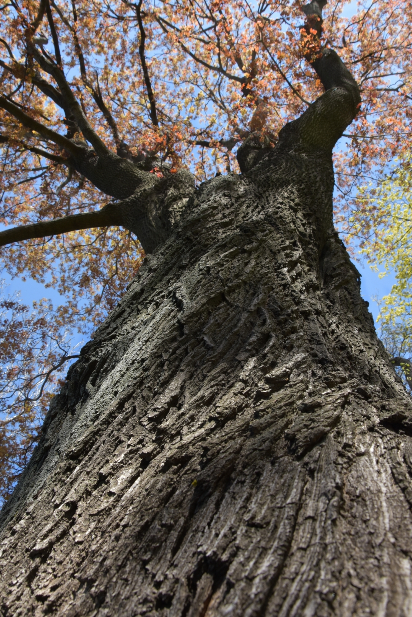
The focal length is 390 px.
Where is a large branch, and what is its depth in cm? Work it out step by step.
Pixel: (70, 100)
Endpoints: (32, 44), (103, 154)
Apparent size = √((103 - 32)² + (154 - 44)²) = 131 px
Real size ≈ 150.0 cm
Depth = focal length · real size / apparent size = 390 · 150.0 / 131 = 446.6 cm
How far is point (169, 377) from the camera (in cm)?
180.7
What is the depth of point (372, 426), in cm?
155.6
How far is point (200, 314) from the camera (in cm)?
198.6
